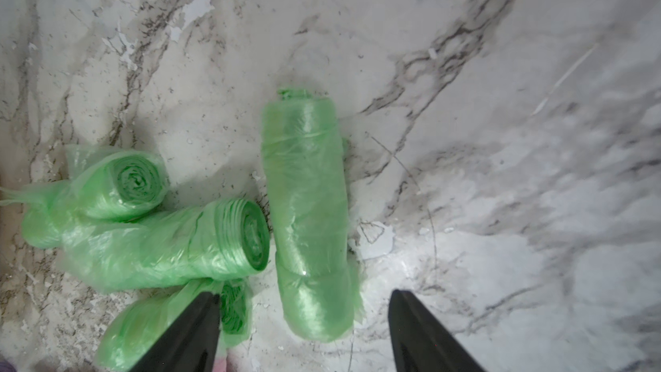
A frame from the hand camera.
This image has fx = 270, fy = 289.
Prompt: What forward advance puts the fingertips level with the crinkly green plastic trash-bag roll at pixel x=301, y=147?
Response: Something like 1.6 inches.

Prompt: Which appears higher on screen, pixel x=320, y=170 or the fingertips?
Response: In the picture, pixel x=320, y=170 appears higher than the fingertips.

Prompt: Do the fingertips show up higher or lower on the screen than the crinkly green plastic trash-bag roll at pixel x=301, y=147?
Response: In the image, the fingertips appear lower than the crinkly green plastic trash-bag roll at pixel x=301, y=147.

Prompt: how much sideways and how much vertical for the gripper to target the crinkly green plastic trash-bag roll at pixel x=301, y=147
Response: Roughly 0.0 inches to the right and 1.6 inches up.

